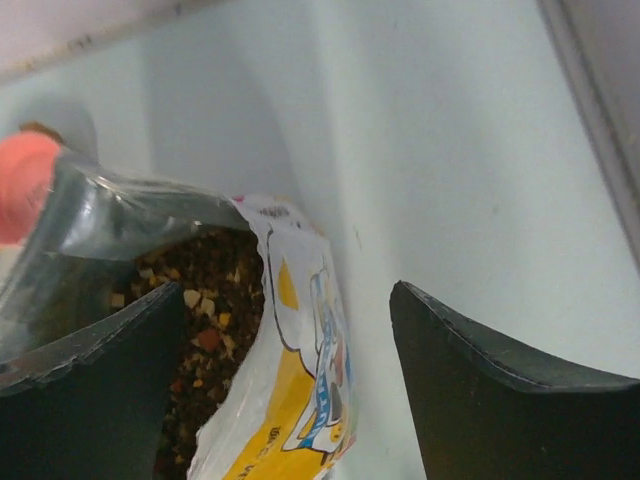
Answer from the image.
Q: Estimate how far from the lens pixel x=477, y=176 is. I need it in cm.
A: 45.4 centimeters
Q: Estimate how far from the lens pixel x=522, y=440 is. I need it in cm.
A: 6.9 centimeters
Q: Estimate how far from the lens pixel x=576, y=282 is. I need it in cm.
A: 43.3 centimeters
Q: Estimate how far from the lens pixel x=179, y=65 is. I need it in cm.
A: 50.6 centimeters
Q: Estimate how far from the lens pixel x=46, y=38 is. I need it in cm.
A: 50.8 centimeters
